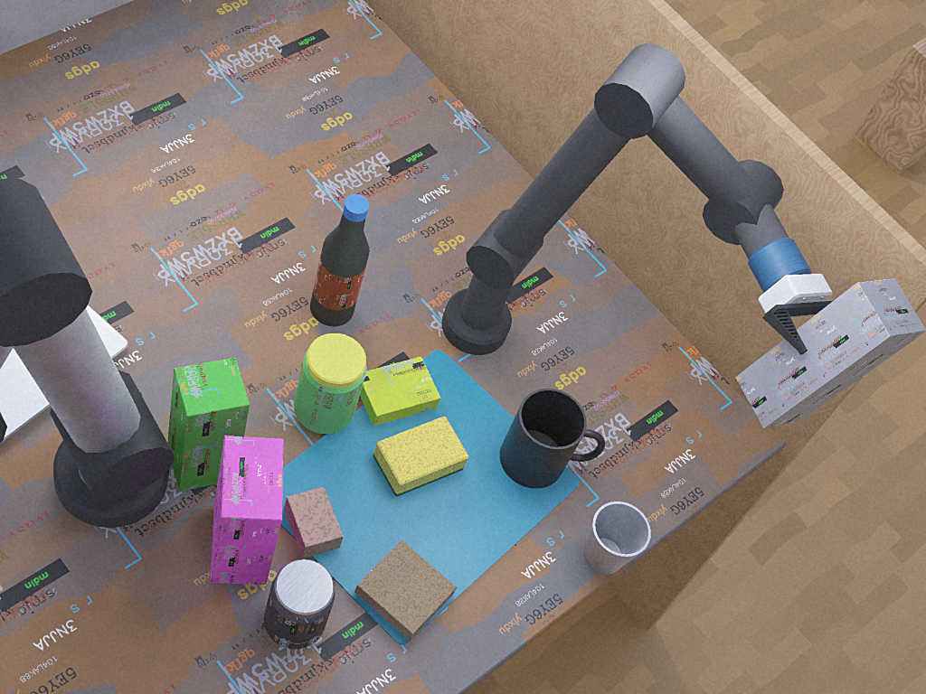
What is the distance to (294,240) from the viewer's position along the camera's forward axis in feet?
6.681

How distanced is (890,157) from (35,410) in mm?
2258

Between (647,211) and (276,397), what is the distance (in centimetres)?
59.8

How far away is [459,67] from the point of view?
228.0 cm

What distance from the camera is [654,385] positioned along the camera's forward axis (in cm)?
203.2

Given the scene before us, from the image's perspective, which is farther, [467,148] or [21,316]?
[467,148]

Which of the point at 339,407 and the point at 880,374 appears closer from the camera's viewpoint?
the point at 339,407

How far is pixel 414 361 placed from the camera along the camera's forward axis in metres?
1.935

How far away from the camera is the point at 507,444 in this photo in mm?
1878

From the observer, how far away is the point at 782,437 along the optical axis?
2.102 metres

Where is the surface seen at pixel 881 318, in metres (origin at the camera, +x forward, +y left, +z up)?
(1.581, -0.449, 0.031)

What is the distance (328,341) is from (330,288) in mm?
120

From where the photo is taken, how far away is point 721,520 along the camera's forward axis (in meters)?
2.317

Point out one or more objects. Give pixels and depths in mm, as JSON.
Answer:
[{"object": "box", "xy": [313, 522], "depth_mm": 1774}]

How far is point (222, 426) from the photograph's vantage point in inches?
66.65

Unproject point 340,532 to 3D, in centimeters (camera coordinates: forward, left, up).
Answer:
(177.4, 14.8, -22.4)

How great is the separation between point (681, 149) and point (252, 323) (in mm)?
645

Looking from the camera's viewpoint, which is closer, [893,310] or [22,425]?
[893,310]
